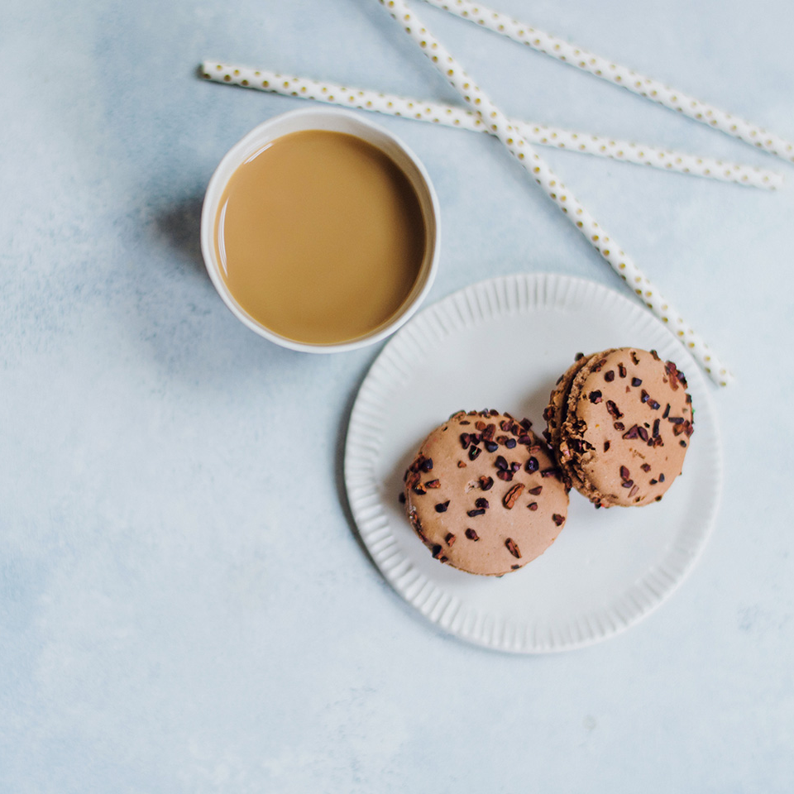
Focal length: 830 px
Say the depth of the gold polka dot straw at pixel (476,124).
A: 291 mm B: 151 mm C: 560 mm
A
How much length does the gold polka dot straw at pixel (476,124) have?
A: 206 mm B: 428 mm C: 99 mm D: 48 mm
A
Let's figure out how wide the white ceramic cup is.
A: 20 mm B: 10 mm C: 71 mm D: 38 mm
C
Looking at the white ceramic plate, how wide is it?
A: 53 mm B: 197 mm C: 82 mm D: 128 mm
D
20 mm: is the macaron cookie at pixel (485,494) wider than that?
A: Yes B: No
A
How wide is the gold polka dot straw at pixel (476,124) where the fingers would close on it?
5 mm
